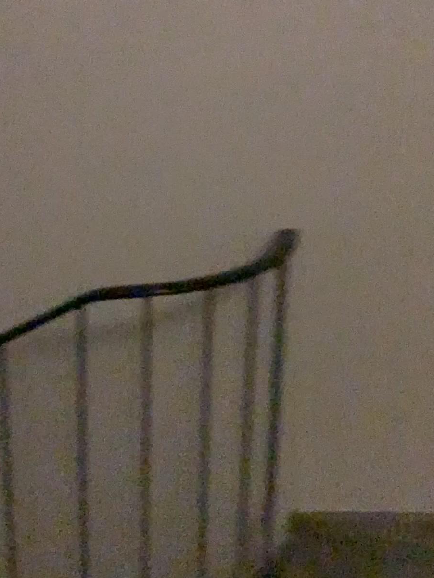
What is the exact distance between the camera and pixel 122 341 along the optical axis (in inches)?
81.3

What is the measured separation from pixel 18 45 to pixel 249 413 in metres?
1.14

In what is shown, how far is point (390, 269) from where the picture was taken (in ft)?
6.64

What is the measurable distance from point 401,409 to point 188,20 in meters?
1.19

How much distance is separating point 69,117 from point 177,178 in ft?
1.00

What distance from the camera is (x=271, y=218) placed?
1.96 m

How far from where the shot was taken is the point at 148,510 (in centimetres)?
225

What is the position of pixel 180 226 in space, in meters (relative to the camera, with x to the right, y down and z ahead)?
(-0.09, -0.16, 1.96)

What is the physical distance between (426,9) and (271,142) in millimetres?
477

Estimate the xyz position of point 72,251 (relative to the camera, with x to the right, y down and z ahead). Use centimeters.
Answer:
(-37, -10, 197)

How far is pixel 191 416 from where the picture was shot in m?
2.15

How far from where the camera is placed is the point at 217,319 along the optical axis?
2055 millimetres

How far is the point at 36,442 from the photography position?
2173mm

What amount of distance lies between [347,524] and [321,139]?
1119 mm

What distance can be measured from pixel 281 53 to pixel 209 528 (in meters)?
1.37

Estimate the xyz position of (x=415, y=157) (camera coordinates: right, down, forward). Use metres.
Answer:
(0.49, -0.33, 1.91)

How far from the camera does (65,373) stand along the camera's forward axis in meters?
2.09

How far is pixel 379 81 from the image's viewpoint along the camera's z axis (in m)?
1.84
